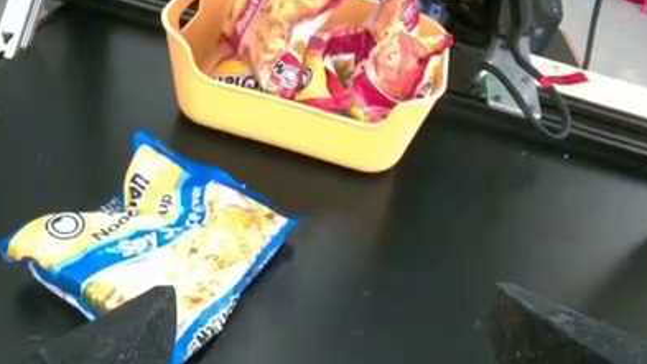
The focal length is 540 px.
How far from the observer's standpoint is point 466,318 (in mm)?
334

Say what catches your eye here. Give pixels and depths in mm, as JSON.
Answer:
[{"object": "tray", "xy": [295, 116], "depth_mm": 382}]

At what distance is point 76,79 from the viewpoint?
435 mm

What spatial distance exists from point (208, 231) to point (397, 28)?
0.196m

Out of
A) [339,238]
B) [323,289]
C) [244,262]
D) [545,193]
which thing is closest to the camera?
[244,262]

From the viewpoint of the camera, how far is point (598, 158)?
501 millimetres

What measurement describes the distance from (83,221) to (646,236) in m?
0.415

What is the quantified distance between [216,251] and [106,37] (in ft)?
0.989

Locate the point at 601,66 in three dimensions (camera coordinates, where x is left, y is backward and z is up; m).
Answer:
(-1.298, -2.617, 0.534)

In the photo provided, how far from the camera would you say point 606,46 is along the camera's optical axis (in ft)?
9.224

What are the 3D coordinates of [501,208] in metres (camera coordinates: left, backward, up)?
(-0.138, -0.425, -0.021)

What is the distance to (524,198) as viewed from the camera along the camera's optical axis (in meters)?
0.440

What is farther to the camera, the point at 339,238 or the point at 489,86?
the point at 489,86

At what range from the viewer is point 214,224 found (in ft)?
0.992

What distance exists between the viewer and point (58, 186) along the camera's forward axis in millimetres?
344

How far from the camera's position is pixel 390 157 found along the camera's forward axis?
405 mm

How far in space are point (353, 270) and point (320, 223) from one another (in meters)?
0.045

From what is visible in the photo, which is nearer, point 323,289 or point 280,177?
point 323,289
